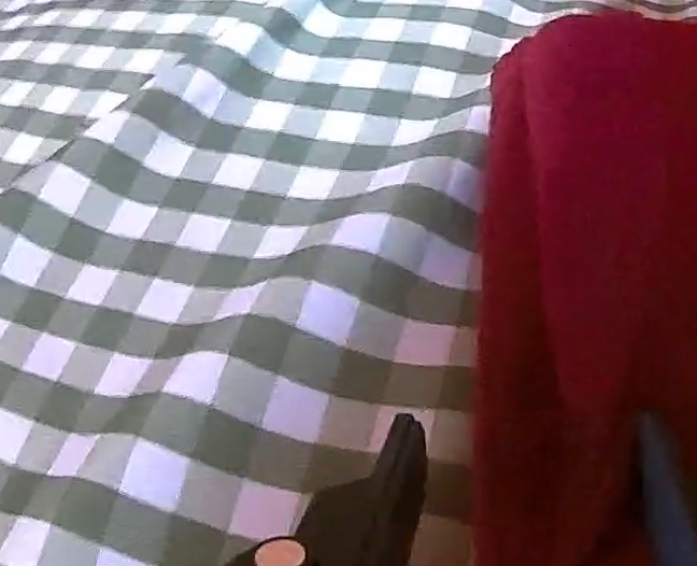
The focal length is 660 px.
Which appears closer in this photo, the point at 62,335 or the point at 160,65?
the point at 62,335

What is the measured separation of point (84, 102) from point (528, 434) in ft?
0.782

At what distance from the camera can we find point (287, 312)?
0.187 m

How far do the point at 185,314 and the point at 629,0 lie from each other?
26.3 centimetres

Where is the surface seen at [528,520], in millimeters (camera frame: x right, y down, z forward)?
(31, 43, 111)

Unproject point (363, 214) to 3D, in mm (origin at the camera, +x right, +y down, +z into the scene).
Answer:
(4, -21, 208)

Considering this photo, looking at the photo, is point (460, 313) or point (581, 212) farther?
point (460, 313)

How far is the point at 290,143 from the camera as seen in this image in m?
0.244

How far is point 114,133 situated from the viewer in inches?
9.24

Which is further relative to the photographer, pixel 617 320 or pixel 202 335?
pixel 202 335

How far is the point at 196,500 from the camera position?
158mm

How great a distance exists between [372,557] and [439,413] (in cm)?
9.2

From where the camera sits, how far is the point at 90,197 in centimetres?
22.8

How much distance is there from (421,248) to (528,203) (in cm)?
5.7

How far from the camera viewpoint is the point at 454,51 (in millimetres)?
264

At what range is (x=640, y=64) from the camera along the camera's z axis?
6.55 inches

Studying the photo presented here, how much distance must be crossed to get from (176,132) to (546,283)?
16.4 cm

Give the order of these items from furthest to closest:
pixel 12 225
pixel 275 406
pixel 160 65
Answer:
pixel 160 65, pixel 12 225, pixel 275 406

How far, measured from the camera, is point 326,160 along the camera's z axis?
238 mm

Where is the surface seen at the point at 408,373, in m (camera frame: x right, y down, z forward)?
(0.016, 0.025, 0.181)

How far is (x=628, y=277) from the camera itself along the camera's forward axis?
13.3 cm

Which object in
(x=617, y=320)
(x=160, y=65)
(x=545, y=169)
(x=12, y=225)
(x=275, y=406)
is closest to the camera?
(x=617, y=320)

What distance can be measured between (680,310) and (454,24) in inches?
7.54
